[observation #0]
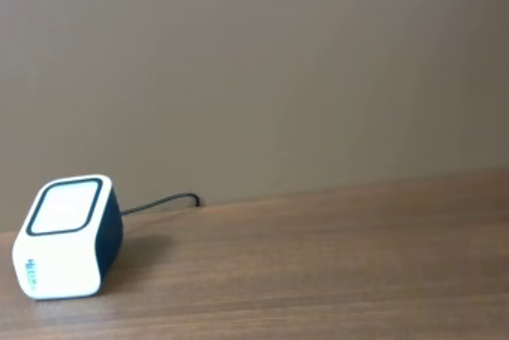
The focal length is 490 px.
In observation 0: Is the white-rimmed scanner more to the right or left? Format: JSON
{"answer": "left"}
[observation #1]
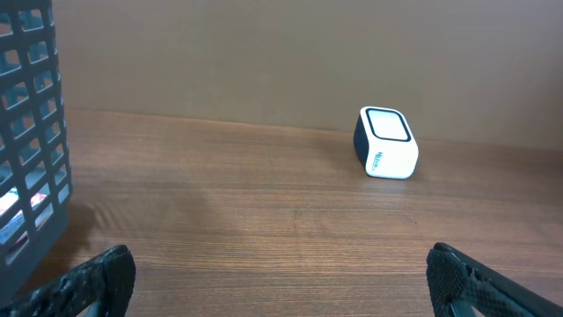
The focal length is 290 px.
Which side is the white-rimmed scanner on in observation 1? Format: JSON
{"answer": "right"}
